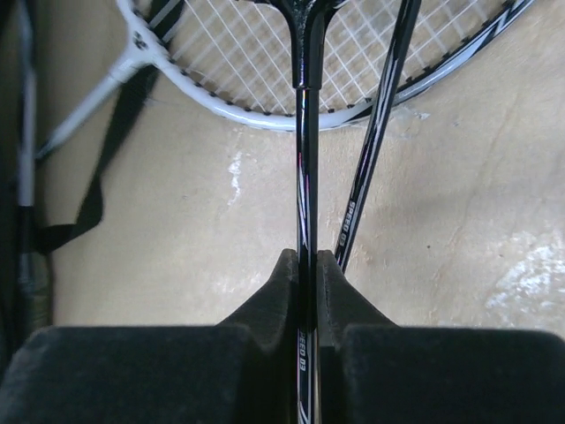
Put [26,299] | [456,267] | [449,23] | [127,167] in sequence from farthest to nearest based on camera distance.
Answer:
[26,299] → [127,167] → [456,267] → [449,23]

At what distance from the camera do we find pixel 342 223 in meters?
0.191

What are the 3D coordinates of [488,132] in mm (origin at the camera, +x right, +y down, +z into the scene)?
(91, -35, 163)

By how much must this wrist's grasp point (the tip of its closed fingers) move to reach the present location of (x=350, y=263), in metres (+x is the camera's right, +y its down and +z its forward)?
(0.026, 0.009, 0.050)

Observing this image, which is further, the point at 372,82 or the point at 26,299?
the point at 26,299

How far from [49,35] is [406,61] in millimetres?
193

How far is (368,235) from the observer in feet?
0.630

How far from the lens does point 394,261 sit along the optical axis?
191 millimetres

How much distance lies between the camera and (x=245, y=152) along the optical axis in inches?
7.99

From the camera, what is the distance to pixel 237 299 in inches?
8.94

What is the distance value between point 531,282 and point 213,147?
0.172 m

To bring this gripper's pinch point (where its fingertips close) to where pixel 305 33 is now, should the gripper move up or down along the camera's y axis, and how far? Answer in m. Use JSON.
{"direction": "up", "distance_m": 0.068}

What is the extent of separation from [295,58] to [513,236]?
0.131m

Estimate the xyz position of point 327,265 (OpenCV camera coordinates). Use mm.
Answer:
(15, 17, 122)

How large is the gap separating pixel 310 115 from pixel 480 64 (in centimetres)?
9.4

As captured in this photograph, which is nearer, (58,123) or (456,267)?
(456,267)

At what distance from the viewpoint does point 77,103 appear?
0.746 feet

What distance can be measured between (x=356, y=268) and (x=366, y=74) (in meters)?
0.096

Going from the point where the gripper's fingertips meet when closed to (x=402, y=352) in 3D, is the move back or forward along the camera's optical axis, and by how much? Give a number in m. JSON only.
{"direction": "back", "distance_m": 0.117}

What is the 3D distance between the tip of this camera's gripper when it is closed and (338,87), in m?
0.082

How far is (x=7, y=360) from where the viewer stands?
25.6 centimetres

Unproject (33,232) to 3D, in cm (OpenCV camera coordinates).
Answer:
(-15.4, 1.3, 24.8)

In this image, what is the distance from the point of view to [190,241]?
22.8 cm

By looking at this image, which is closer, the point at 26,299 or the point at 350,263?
the point at 350,263

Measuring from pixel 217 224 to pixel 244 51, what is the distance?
3.62 inches

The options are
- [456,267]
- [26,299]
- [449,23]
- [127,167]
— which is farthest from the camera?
[26,299]

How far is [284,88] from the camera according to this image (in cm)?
18.6
